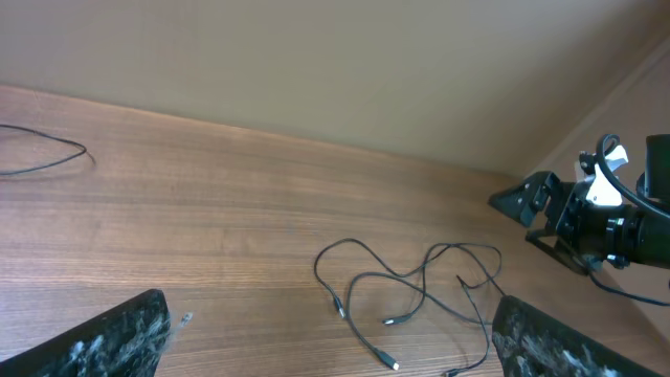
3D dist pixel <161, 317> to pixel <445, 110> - 83.7 cm
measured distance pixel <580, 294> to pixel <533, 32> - 59.2 cm
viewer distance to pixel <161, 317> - 9.2 cm
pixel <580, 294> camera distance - 75.7 cm
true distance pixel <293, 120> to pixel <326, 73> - 12.8 cm
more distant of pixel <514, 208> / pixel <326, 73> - pixel <326, 73>
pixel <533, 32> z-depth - 73.4 cm
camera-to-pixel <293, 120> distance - 75.7 cm
